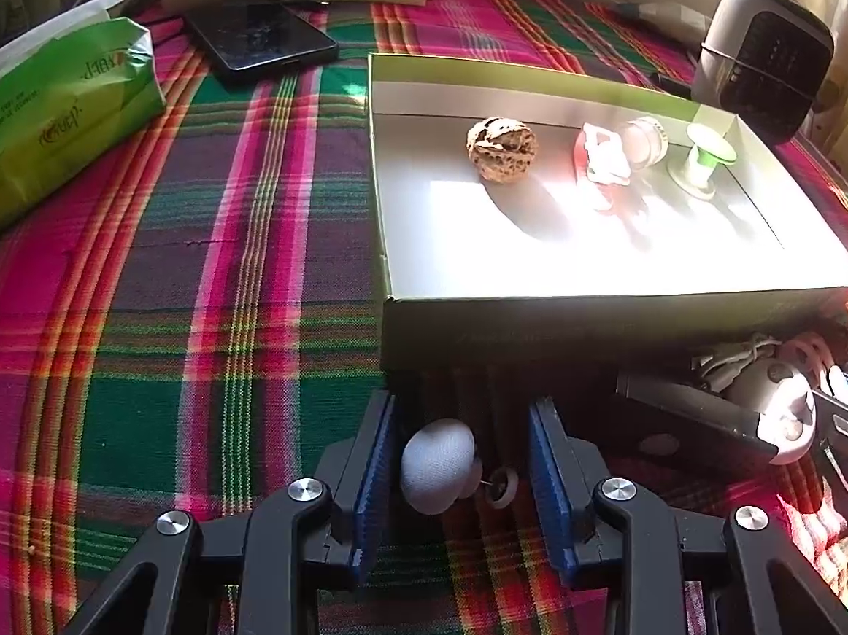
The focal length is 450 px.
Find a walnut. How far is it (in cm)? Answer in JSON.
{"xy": [501, 147], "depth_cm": 17.9}
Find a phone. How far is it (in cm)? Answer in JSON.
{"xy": [254, 39], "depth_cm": 24.2}
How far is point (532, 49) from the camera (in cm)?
31.9
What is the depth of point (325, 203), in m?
0.17
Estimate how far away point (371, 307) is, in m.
0.15
